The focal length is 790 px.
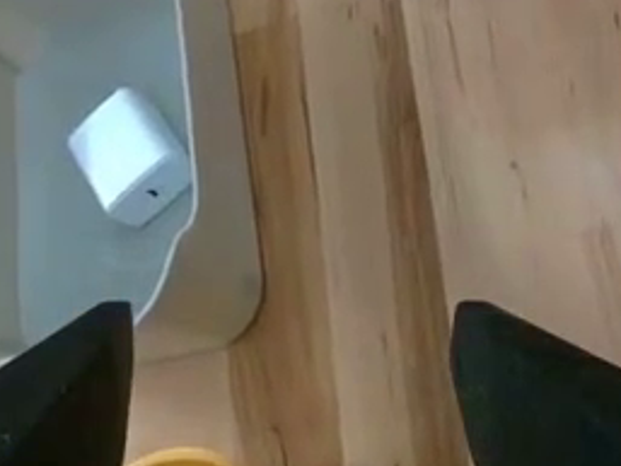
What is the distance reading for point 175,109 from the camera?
1.155ft

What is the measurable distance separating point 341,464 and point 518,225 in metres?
0.11

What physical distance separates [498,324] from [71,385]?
0.05 metres

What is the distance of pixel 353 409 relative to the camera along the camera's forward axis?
0.949 feet

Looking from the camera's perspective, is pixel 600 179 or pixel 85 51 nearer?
pixel 600 179

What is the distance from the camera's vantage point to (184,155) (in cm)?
33.5

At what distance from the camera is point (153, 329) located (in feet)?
0.83

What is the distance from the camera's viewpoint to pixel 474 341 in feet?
0.33

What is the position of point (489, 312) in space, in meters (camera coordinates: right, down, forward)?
(0.023, 0.010, 0.104)

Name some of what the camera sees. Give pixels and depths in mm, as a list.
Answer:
- small white cube-shaped plug (129, 160): 321 mm

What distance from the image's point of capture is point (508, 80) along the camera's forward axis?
29.6 cm

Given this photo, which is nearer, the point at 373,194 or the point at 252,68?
the point at 373,194

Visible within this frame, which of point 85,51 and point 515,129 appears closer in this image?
point 515,129

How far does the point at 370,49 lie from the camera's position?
0.32 metres

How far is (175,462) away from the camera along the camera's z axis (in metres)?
0.22

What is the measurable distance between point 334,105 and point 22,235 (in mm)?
164

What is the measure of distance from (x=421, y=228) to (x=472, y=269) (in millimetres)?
24

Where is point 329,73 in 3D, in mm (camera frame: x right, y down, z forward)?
(8, -66, 326)
